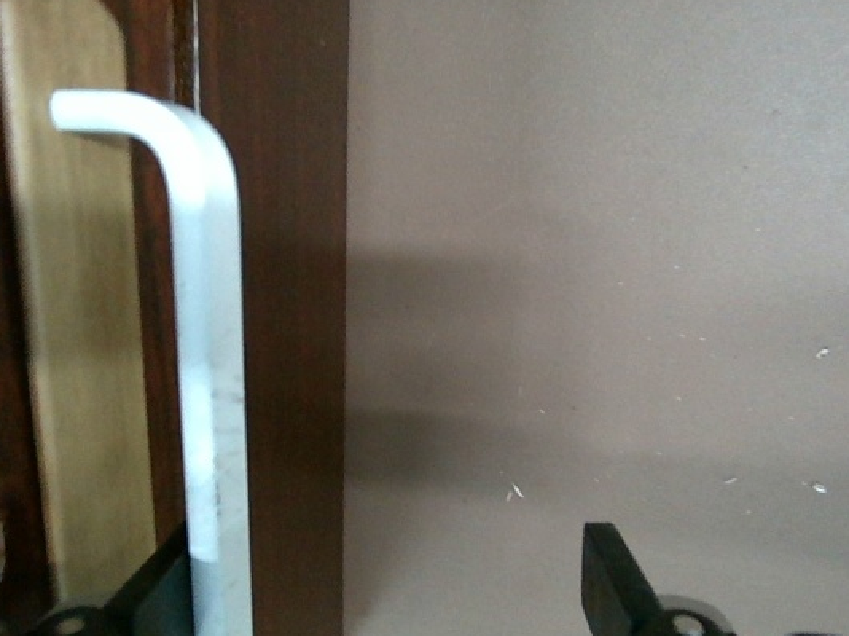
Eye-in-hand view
As viewed from the wrist camera, by how much is the handle near (212, 380) above or below the gripper's line (centimetres)? Use signs: + is up.
=> 5.4
How far laterally do the gripper fingers have to travel to be aligned with the handle near (212, 380) (centimetres)? Use signs: + is right.
=> -3.4
Is the brass plate near (77, 332) leftward or rightward of the gripper?
=> left
Where does the brass plate near (77, 332) lie vertically with respect to the gripper's line of approach, according to the wrist camera (centimetres)? Positive means up.
=> 6.2
